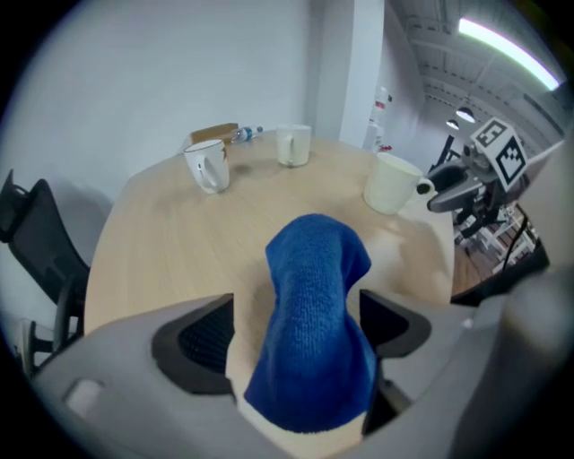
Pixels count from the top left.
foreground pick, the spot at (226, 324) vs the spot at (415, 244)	the spot at (226, 324)
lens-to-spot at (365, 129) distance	989 mm
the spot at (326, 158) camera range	411 mm
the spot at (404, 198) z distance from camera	196 mm
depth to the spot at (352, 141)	980 mm
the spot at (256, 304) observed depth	123 mm
